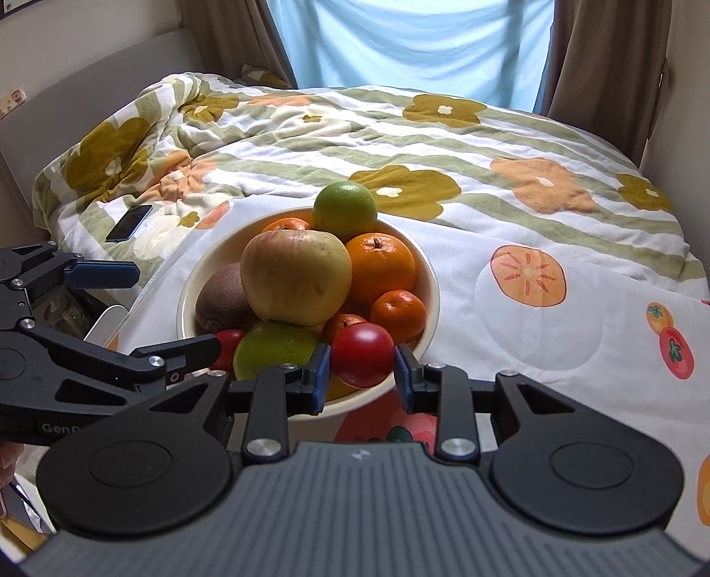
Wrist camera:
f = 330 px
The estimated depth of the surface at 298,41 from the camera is 131 cm.
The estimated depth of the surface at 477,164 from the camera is 77 cm.
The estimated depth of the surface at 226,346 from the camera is 21 cm.
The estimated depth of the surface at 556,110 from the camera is 110 cm.
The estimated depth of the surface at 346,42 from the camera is 127 cm.
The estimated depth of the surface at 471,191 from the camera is 69 cm.
